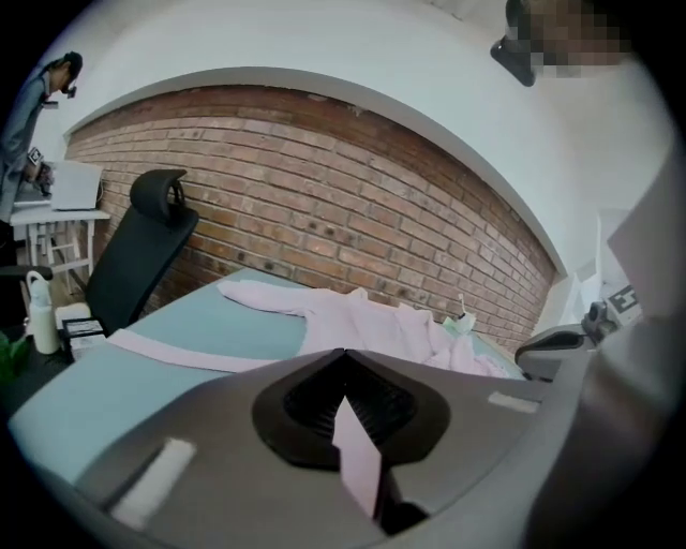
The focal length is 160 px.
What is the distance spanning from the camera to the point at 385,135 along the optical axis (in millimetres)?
479

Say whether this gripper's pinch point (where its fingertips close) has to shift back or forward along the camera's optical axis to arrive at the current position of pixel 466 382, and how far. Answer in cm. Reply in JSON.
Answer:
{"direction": "back", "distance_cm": 6.1}

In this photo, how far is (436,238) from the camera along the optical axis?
1.905 feet

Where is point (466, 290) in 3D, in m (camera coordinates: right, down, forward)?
(0.586, 0.082, 0.647)

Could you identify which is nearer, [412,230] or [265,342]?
[265,342]

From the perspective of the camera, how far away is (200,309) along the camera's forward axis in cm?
23.4

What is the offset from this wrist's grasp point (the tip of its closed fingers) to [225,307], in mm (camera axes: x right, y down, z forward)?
(-235, 14, 163)

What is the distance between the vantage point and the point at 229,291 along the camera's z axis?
1.050 feet

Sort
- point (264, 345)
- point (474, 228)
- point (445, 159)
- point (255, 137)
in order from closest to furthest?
point (264, 345)
point (255, 137)
point (445, 159)
point (474, 228)

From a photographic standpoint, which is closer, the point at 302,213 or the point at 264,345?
the point at 264,345

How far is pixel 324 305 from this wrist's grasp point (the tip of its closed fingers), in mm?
323

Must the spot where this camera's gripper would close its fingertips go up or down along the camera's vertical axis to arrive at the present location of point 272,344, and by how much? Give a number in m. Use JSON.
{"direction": "down", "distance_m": 0.062}

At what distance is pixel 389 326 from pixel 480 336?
2.222ft

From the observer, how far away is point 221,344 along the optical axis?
187 mm

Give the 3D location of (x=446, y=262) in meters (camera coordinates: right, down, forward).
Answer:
(0.436, -0.044, 0.606)

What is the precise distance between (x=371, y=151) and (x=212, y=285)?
640 mm

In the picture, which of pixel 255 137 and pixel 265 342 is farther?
pixel 255 137

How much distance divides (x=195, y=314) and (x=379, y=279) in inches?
21.29

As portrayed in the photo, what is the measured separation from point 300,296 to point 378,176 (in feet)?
1.570

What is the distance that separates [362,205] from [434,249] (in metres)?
0.333

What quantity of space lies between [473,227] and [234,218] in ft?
3.163

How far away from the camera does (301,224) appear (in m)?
0.520

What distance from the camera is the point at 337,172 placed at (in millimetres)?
496

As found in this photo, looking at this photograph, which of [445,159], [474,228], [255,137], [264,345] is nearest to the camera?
[264,345]

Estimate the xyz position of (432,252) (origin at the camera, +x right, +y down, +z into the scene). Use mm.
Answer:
(359, -80, 590)

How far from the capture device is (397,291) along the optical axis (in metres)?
0.605

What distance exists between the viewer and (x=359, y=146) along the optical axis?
0.482 m
